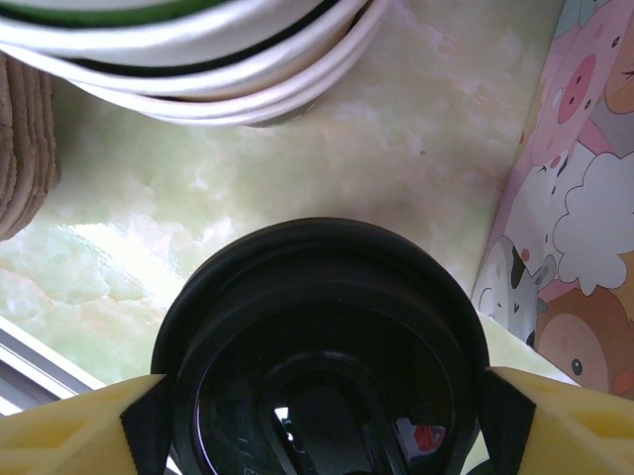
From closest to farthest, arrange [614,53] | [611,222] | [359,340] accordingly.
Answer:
[359,340], [611,222], [614,53]

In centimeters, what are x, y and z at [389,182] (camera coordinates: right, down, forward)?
(3.7, -2.9, 20.2)

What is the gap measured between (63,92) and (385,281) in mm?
196

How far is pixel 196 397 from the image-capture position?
88 mm

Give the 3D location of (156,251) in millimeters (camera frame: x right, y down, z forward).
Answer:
(-88, 7, 206)

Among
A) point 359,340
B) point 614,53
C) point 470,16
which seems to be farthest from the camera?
point 470,16

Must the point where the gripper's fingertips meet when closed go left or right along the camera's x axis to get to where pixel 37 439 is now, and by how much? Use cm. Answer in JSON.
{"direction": "left", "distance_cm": 5.1}

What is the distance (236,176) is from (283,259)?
0.388 ft

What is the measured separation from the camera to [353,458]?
8.9 cm

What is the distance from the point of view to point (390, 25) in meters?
0.190

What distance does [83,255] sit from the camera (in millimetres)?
206

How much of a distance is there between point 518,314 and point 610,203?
2.51 inches

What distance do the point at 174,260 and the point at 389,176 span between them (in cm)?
12.3

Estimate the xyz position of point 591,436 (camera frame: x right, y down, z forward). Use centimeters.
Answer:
(4.3, 3.1, 6.0)

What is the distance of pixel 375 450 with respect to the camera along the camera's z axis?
8.9 centimetres

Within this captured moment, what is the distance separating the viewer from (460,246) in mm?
208

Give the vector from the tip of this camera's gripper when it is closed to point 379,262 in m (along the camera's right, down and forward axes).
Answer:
(0.013, -0.030, 0.003)

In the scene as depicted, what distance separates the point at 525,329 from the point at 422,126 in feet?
0.355

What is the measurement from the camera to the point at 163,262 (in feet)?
0.679

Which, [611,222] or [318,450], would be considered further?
[611,222]

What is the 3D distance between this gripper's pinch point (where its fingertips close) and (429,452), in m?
0.030

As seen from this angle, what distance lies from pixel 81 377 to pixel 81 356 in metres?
0.013

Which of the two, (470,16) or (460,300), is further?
(470,16)

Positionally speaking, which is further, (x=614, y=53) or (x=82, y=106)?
(x=82, y=106)

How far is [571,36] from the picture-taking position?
0.578ft

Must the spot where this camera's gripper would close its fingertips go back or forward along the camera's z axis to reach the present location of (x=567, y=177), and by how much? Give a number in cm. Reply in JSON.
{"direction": "forward", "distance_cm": 5.0}

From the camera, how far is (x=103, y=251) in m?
0.206
